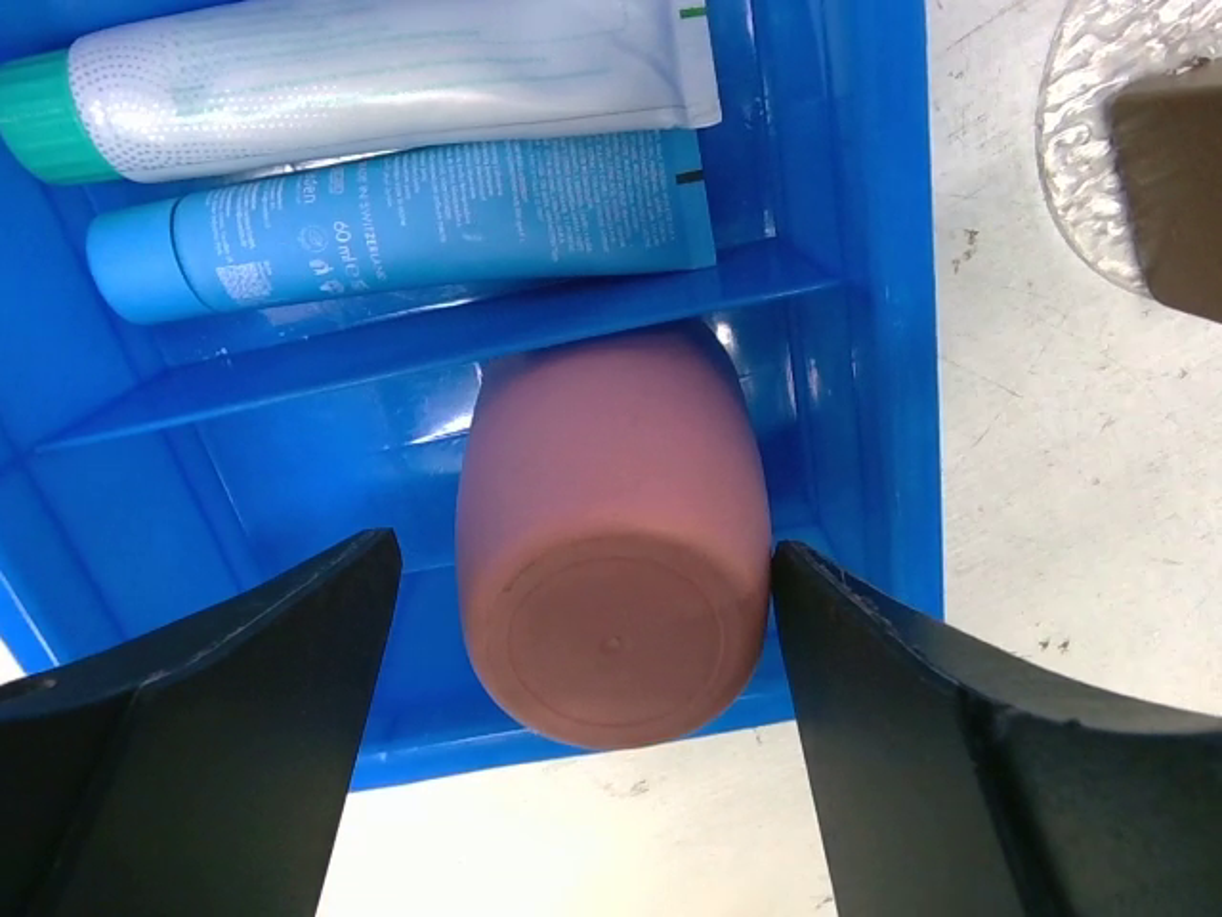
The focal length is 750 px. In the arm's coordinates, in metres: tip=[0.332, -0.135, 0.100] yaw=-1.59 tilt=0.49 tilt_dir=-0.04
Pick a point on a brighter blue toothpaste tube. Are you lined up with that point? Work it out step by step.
Brighter blue toothpaste tube: at (613, 201)
Going straight down, the gripper lands at: (581, 553)
Error right in the image: about 0.006 m
Error up in the image: about 0.063 m
Image right, in the arm's axes = (cos(yaw), sin(yaw)) = (cos(-1.59), sin(-1.59)) = (-0.019, -1.000)
Image up, in the arm's axes = (-sin(yaw), cos(yaw)) = (1.000, -0.019)
Move = error right * image right + error up * image up = 0.006 * (-0.019, -1.000) + 0.063 * (1.000, -0.019) = (0.063, -0.007) m
Target = tip + move = (0.332, -0.135) + (0.063, -0.007) = (0.395, -0.142) m
Distance to move = sqrt(0.063^2 + (-0.007)^2) = 0.063 m
Lined up (within 0.02 m)? 0.063 >= 0.02, so no
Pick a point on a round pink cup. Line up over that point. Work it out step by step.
Round pink cup: at (617, 535)
Going straight down, the gripper lands at: (581, 553)
Error right in the image: about 0.007 m
Error up in the image: about 0.017 m
Image right, in the arm's axes = (cos(yaw), sin(yaw)) = (cos(-1.59), sin(-1.59)) = (-0.019, -1.000)
Image up, in the arm's axes = (-sin(yaw), cos(yaw)) = (1.000, -0.019)
Move = error right * image right + error up * image up = 0.007 * (-0.019, -1.000) + 0.017 * (1.000, -0.019) = (0.017, -0.007) m
Target = tip + move = (0.332, -0.135) + (0.017, -0.007) = (0.349, -0.142) m
Distance to move = sqrt(0.017^2 + (-0.007)^2) = 0.018 m
Lined up already (within 0.02 m)? 0.018 < 0.02, so yes
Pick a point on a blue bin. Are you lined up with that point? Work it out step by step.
Blue bin: at (184, 459)
Going straight down, the gripper lands at: (581, 553)
Error right in the image: about -0.119 m
Error up in the image: about -0.008 m (measured in the arm's xy plane; from this camera angle, the point appears above the landing spot)
Image right, in the arm's axes = (cos(yaw), sin(yaw)) = (cos(-1.59), sin(-1.59)) = (-0.019, -1.000)
Image up, in the arm's axes = (-sin(yaw), cos(yaw)) = (1.000, -0.019)
Move = error right * image right + error up * image up = -0.119 * (-0.019, -1.000) + (-0.008) * (1.000, -0.019) = (-0.006, 0.119) m
Target = tip + move = (0.332, -0.135) + (-0.006, 0.119) = (0.326, -0.016) m
Distance to move = sqrt((-0.006)^2 + 0.119^2) = 0.119 m
Lined up (within 0.02 m)? 0.119 >= 0.02, so no
